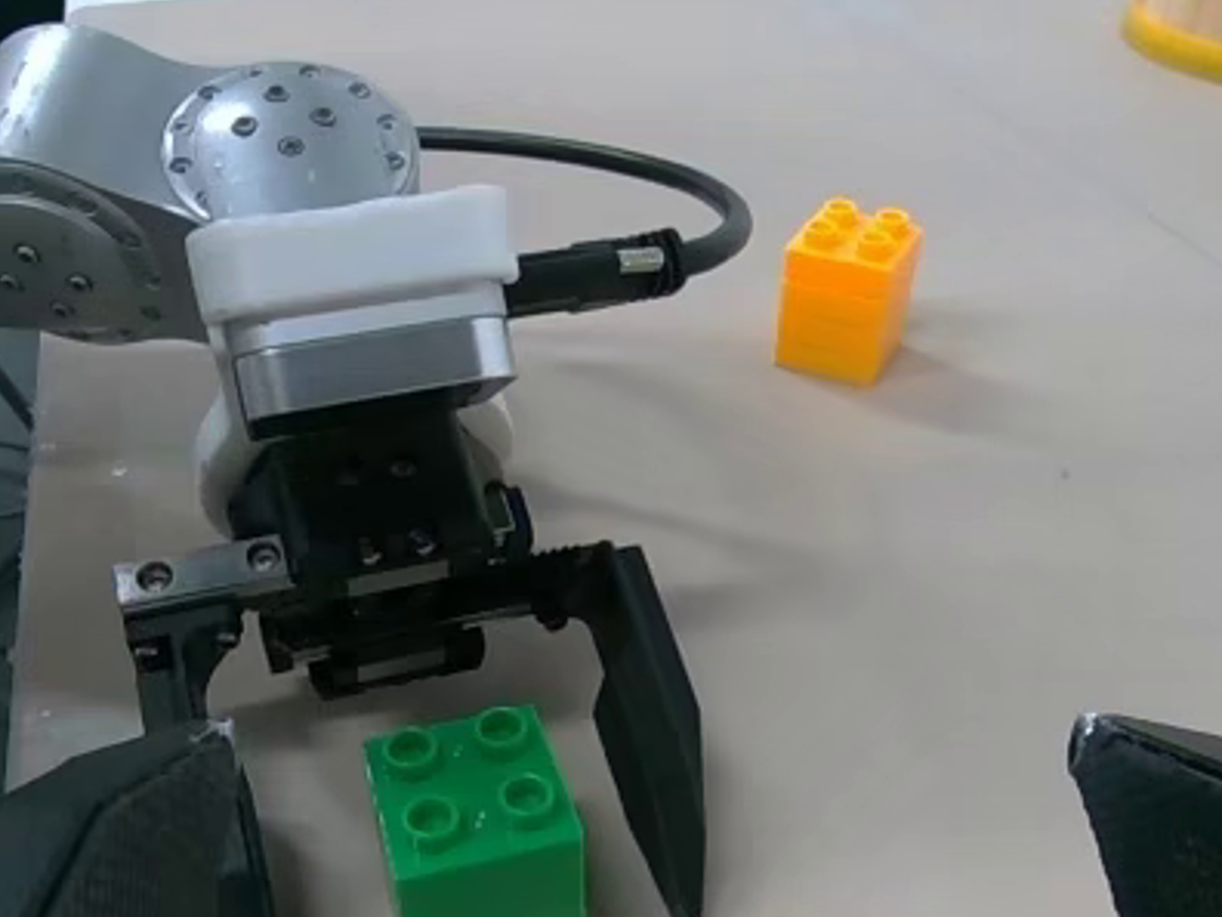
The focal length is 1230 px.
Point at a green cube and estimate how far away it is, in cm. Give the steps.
Pixel: (476, 810)
Edge pixels: (391, 871), (581, 830)
Span in the image = sqrt((581 - 391)^2 + (871 - 830)^2) = 194 px
Physical span: about 2.9 cm
Distance from the camera = focal length * physical span / span in the image = 1230 * 2.9 / 194 = 18.4 cm
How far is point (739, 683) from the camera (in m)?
0.262
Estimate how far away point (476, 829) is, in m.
0.189
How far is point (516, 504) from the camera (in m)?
0.242
